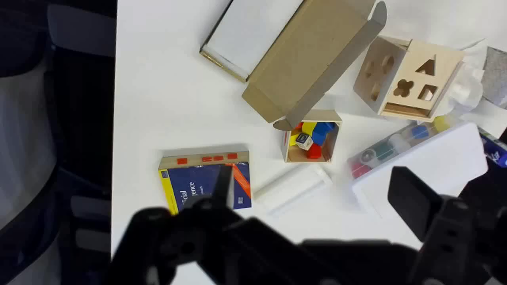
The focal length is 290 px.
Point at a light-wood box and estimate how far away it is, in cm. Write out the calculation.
Position in the image: (409, 68)
Opposite edges: (398, 116), (415, 40)
Apparent span = √((415 - 398)² + (116 - 40)²) = 78 px
Real span ≈ 15.8 cm
Distance = focal length · real span / apparent span = 290 · 15.8 / 78 = 58.7 cm
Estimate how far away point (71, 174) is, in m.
1.075
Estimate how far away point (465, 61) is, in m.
0.706
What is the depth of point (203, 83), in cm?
68.9
